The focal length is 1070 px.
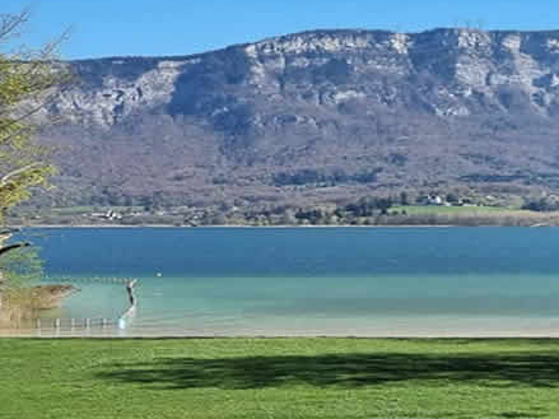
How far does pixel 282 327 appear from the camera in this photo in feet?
152

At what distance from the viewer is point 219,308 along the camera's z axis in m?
58.1

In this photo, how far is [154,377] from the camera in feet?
63.3

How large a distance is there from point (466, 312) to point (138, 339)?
28.2m

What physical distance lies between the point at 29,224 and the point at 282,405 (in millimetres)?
15833

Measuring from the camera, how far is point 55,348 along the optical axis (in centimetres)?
2520

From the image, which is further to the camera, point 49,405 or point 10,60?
point 10,60

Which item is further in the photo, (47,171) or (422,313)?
(422,313)

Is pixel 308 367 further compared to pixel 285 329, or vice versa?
pixel 285 329

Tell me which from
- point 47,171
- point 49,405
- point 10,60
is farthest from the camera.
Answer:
point 47,171

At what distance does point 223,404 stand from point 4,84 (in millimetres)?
6657

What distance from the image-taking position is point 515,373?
19.4 metres

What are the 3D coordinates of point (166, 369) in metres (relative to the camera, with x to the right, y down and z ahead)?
(-2.12, 3.03, 20.51)

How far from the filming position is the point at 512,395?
15991 mm

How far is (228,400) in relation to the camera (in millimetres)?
15981

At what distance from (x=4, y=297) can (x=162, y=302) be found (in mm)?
15208

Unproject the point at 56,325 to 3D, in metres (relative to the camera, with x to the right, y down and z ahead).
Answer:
(-10.23, 5.35, 50.58)

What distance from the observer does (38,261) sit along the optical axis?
3751 cm

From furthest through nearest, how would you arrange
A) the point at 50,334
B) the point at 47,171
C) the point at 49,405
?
the point at 50,334 > the point at 47,171 > the point at 49,405

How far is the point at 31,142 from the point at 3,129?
27.7ft

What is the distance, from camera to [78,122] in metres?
33.4

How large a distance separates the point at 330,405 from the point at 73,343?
44.6ft

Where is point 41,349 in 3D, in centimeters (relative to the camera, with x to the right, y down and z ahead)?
(-534, 316, 2473)
